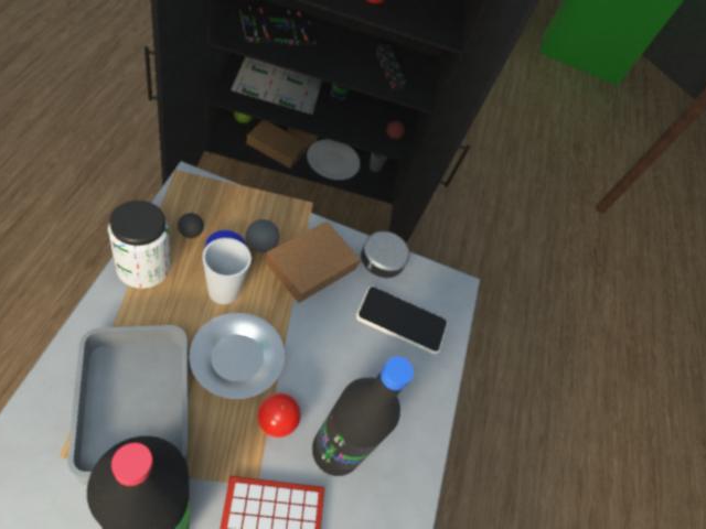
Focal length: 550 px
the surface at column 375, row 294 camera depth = 966 mm
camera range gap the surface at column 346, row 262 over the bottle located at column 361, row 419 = 327 mm
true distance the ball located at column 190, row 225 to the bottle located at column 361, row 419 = 465 mm
